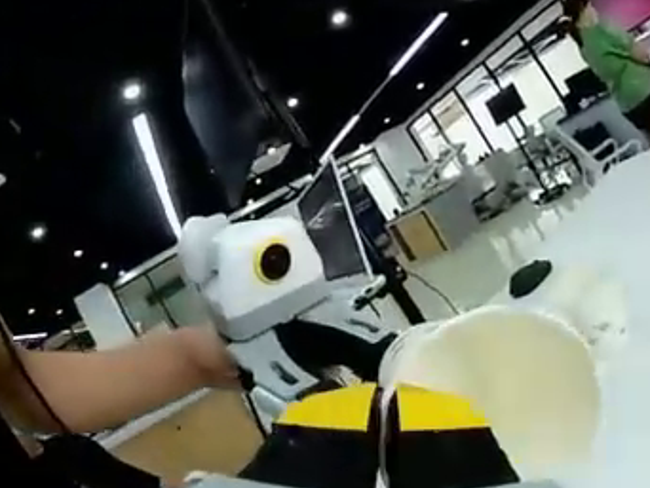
<question>Give the depth of point 324,365 relative to the camera. (Unit: meters) Tell me briefly.</question>
<answer>About 0.282 m from the camera.</answer>
<question>Give the depth of point 217,302 relative to the camera. (Unit: meters) Tell me briefly.</question>
<answer>About 0.244 m from the camera.</answer>
<question>Give the depth of point 424,169 relative to the camera. (Unit: meters) Tell me briefly.</question>
<answer>About 5.325 m from the camera.</answer>
